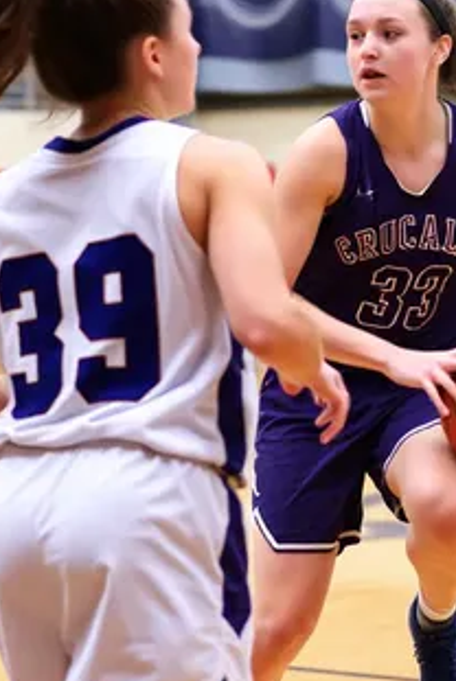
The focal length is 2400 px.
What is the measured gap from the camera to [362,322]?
4648mm

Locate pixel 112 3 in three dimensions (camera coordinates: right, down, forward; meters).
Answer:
(-0.14, -0.42, 2.96)

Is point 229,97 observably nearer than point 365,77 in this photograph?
No

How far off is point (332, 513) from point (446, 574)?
25 centimetres

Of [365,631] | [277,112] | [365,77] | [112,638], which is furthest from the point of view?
[277,112]

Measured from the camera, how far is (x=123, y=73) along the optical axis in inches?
118

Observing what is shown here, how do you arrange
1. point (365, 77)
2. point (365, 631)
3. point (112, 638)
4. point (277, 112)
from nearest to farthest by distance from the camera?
1. point (112, 638)
2. point (365, 77)
3. point (365, 631)
4. point (277, 112)

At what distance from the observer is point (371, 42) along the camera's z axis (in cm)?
455

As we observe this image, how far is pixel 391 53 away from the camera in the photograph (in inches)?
179

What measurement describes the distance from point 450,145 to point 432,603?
893 millimetres

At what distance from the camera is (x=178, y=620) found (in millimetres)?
2824

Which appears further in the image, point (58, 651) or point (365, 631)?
point (365, 631)

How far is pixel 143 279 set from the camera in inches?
114

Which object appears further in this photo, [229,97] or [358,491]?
[229,97]

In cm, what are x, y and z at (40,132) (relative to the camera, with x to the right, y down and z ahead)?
(-168, -186, 2148)

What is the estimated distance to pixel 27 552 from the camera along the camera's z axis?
2.86 meters

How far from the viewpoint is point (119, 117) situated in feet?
9.93

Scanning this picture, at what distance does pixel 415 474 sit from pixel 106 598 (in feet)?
5.67

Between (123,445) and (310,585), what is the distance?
1708 mm

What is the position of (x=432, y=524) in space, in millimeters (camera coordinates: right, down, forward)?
(377, 338, 4406)

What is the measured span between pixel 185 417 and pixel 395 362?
138 cm

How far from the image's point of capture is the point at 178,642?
282 centimetres

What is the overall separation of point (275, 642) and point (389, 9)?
121 cm
